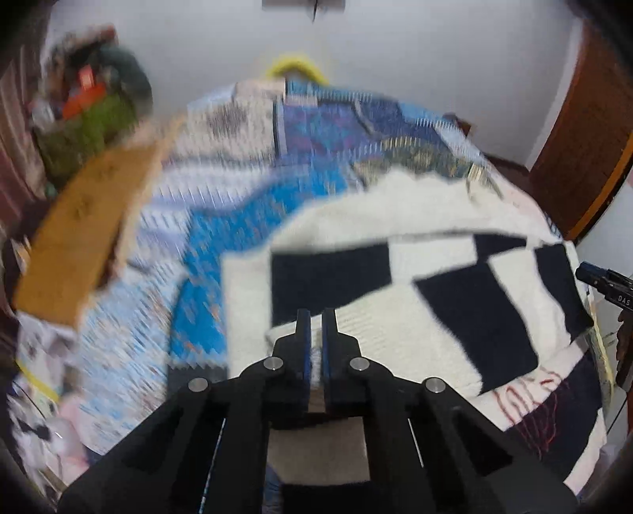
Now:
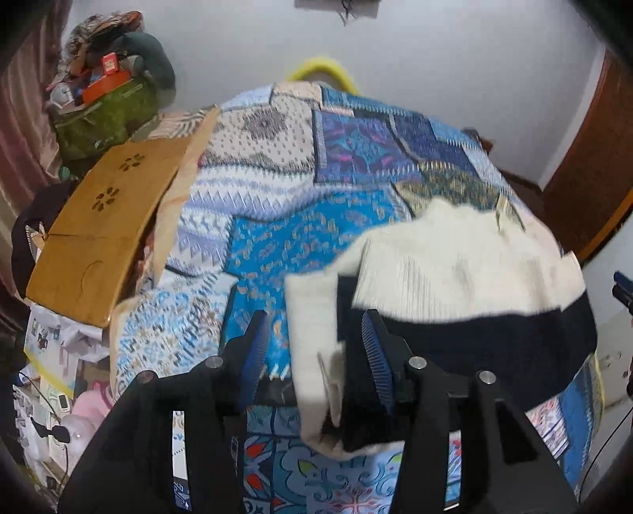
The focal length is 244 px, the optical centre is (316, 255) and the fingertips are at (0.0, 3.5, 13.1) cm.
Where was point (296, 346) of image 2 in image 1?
[230, 329]
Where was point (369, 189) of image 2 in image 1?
[324, 169]
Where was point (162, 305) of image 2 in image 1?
[118, 298]
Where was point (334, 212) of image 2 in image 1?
[285, 194]
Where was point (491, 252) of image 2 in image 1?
[457, 218]
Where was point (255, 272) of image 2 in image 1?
[208, 261]
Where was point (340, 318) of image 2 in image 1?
[274, 297]
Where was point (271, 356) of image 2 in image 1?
[209, 341]
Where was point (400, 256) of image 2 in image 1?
[344, 228]
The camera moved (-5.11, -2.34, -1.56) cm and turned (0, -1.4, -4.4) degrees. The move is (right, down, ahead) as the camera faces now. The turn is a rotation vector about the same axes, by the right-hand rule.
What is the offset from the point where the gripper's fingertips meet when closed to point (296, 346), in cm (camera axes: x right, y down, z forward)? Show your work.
Same point in image 1: (230, 329)
Lens distortion: too large to triangulate
Estimated depth ≈ 19.2 cm
Right of the camera ≈ -1.6 cm
Down from the camera ≈ 7.6 cm
From the fingertips = (right, down, depth) − fingertips = (-1.6, 7.6, 19.2) − (0.0, 3.5, 13.1) = (-1.6, 4.1, 6.1) cm
If I closed now, would that point be between the fingertips? no
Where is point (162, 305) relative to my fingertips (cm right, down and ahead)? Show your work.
Same point in image 1: (118, 298)
Lens distortion: too large to triangulate
Estimated depth ≈ 22.8 cm
Right of the camera ≈ -17.2 cm
Down from the camera ≈ 5.5 cm
From the fingertips = (right, down, depth) − fingertips = (-17.2, 5.5, 22.8) − (0.0, 3.5, 13.1) = (-17.2, 2.0, 9.7) cm
If I closed now, would that point be between the fingertips? no
